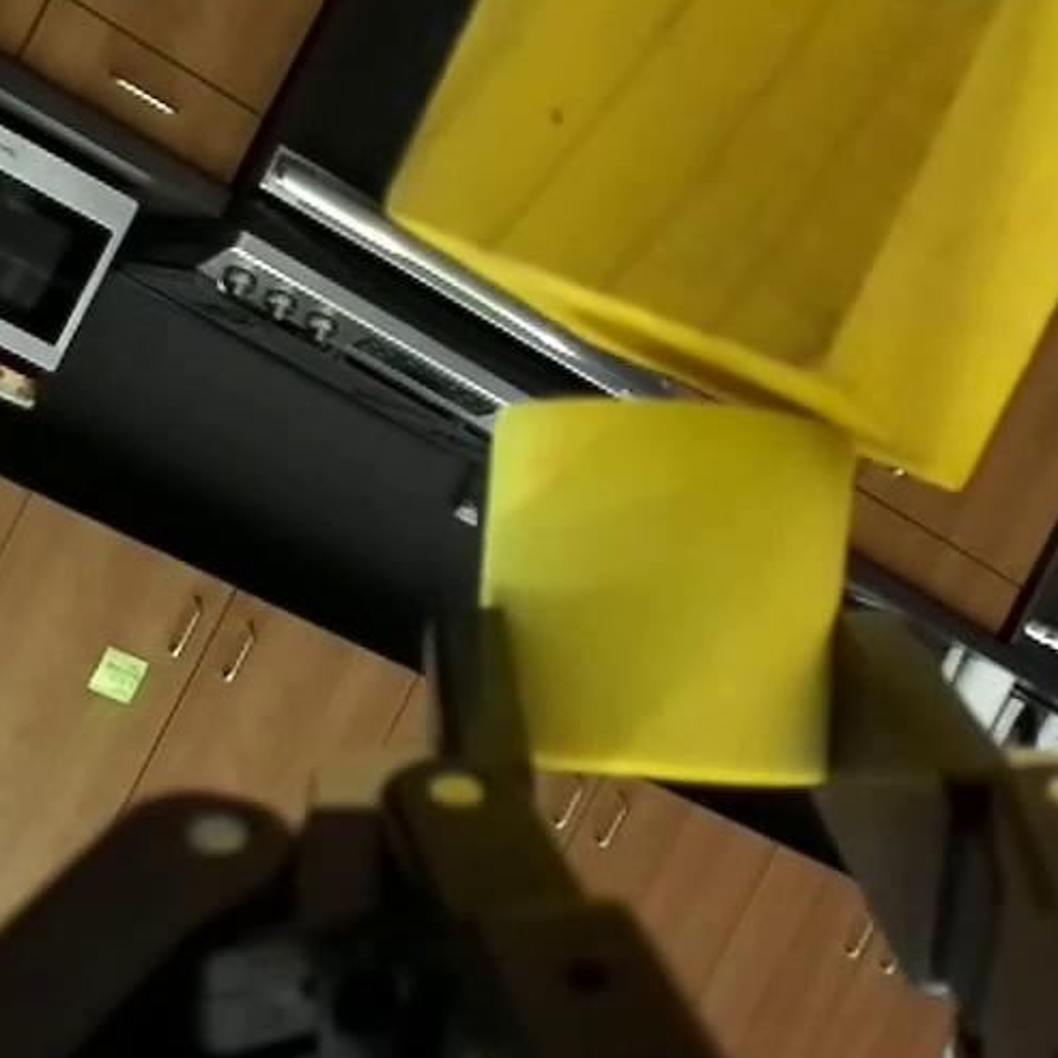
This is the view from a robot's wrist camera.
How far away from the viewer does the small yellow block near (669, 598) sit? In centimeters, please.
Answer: 15.5
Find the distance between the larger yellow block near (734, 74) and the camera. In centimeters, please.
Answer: 14.0
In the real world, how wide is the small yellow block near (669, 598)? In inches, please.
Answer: 1.4
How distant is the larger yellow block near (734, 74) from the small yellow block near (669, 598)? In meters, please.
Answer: 0.049
